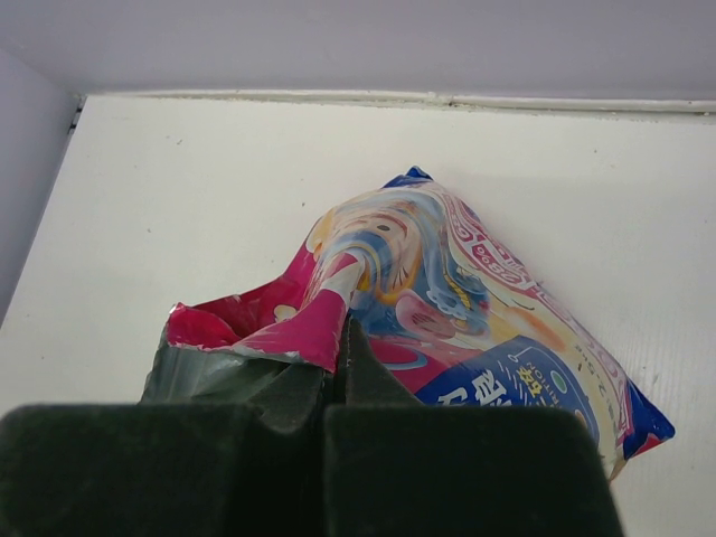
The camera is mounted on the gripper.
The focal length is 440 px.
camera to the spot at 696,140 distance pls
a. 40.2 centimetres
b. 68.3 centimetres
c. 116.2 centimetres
a.
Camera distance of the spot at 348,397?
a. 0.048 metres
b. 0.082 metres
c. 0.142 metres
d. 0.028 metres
b.
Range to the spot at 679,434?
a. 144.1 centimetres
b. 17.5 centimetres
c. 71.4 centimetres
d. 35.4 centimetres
d.
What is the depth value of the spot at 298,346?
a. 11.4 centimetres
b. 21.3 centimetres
a.
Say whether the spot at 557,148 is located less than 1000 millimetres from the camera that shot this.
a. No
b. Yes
b.
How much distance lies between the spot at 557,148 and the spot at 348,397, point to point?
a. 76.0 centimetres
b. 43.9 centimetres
b.
